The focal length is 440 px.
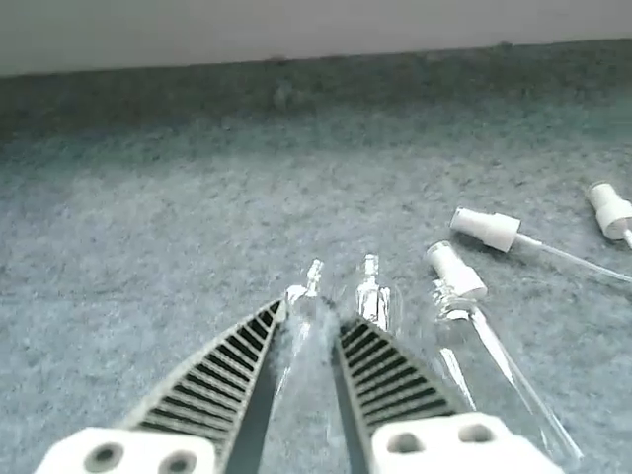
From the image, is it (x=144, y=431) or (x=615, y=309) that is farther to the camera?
(x=615, y=309)

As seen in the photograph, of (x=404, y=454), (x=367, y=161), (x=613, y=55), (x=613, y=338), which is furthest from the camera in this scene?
(x=613, y=55)

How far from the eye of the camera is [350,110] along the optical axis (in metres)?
0.408

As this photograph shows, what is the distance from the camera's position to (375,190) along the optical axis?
343mm

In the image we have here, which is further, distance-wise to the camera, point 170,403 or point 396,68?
point 396,68

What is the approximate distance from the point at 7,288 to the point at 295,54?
34.4 cm

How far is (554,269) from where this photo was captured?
0.287 m

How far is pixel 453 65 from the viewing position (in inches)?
17.25

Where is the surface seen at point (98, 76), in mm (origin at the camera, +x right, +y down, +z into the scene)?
(-229, -168, 471)

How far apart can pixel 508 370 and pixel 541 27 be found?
15.31 inches

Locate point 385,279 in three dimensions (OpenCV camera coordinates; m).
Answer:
(0.046, 0.029, 0.292)

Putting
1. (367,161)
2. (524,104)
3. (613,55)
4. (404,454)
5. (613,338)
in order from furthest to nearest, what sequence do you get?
(613,55), (524,104), (367,161), (613,338), (404,454)

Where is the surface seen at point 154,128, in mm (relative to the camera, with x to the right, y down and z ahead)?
(-148, -98, 410)

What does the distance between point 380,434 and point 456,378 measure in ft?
0.630

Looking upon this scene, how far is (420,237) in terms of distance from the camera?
31.1 cm

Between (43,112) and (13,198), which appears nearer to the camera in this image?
(13,198)

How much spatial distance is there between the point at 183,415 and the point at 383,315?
0.659 ft

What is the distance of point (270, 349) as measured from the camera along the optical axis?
112 mm

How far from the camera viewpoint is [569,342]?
0.845ft

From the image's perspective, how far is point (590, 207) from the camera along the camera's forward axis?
31.8 centimetres

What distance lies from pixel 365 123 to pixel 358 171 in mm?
60

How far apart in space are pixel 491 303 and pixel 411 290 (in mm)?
49

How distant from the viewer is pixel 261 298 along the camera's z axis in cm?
28.9
